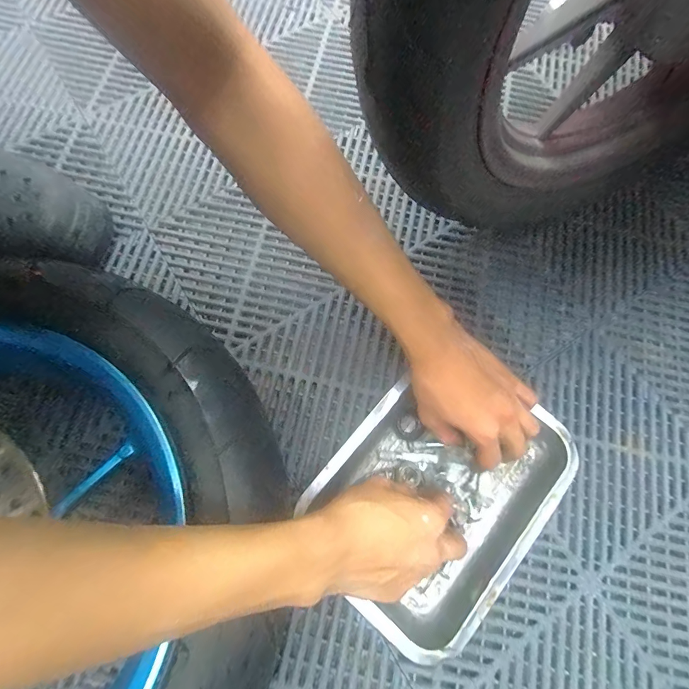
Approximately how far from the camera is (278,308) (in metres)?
0.453

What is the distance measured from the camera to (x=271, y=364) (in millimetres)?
432

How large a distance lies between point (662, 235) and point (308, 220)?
0.494 metres

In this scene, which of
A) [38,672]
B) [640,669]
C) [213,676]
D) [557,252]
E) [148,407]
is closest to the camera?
[38,672]

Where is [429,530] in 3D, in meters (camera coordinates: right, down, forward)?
(0.064, 0.140, 0.290)

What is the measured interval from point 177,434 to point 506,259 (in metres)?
0.419

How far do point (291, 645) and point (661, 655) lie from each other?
1.158 feet

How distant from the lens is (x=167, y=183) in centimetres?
50.0

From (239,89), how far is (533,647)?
521 mm

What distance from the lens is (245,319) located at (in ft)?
1.467

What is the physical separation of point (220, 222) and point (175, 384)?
254 mm

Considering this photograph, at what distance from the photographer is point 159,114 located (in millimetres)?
529

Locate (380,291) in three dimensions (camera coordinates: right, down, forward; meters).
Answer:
(0.029, -0.042, 0.306)

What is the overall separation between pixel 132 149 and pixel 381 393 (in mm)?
453

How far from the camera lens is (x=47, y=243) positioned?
381 mm

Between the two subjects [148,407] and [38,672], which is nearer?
[38,672]

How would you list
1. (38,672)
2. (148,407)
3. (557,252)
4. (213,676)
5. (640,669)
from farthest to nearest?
(557,252), (640,669), (148,407), (213,676), (38,672)

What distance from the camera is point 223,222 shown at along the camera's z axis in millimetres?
480

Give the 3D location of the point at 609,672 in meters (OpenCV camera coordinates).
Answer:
(0.250, 0.308, 0.363)

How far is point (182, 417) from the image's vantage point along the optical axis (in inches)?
11.95

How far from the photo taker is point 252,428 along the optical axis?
0.315 m

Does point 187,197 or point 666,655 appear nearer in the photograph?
point 666,655

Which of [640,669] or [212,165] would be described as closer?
[640,669]
